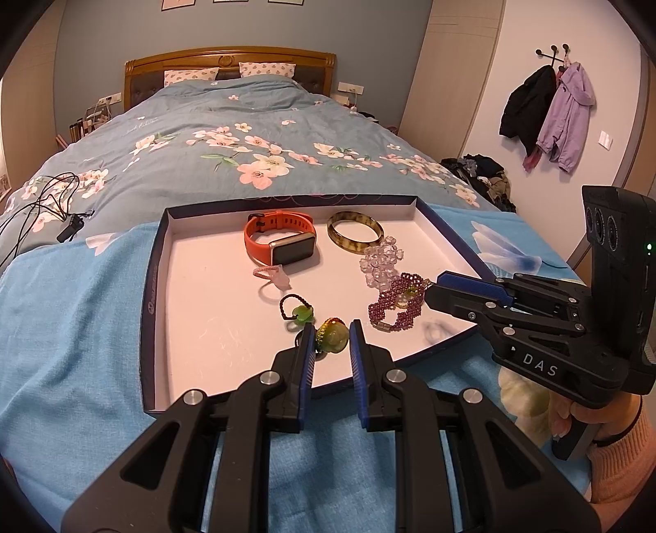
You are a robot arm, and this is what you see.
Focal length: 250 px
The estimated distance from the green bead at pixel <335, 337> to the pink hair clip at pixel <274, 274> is 0.094 meters.
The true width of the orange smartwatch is 0.061 meters.
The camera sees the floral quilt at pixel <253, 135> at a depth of 0.685 meters.
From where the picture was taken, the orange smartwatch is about 0.205 meters away.
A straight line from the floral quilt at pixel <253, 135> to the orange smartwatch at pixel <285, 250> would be 0.649 meters long.
